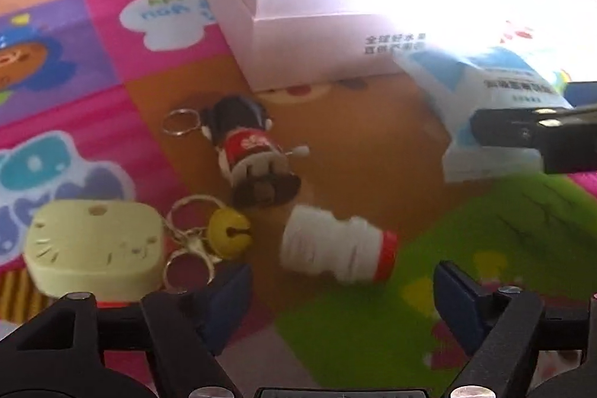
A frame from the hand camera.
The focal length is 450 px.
To head to the doll, should the cream case @ (93, 251) move down or up in the image?

up

in the image, relative to the cream case @ (93, 251), is the doll left or right?

right

The white bottle doesn't move. Which way, right or left, does the yellow bell need to travel in the image to reach it?

right

Does the yellow bell span less than 40 millimeters in width? Answer yes or no.

yes

The doll remains still. In the picture, must the yellow bell travel down or up to get to it?

up

Regarding the picture, is the white bottle down or up from the doll?

down

